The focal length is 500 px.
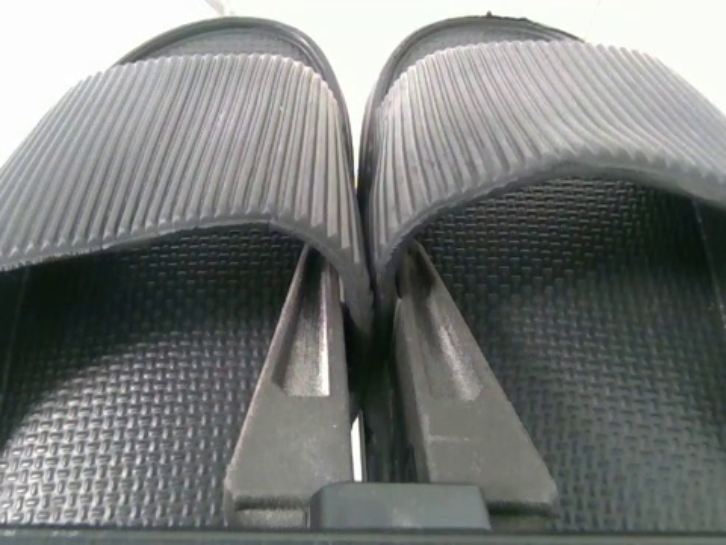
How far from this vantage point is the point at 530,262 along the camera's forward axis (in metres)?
0.127

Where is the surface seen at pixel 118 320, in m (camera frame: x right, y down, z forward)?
(-0.059, 0.012, 0.115)

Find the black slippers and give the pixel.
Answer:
(194, 180)

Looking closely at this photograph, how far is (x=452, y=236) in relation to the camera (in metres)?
0.127

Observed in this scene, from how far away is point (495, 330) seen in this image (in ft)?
0.385

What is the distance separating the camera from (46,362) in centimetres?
11.0

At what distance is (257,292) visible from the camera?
120 mm

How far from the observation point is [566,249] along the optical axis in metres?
0.130

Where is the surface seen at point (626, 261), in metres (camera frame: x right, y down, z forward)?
(0.065, -0.003, 0.127)

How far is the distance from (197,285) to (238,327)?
0.016m

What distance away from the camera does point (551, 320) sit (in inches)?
4.70

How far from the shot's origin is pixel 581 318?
0.119m
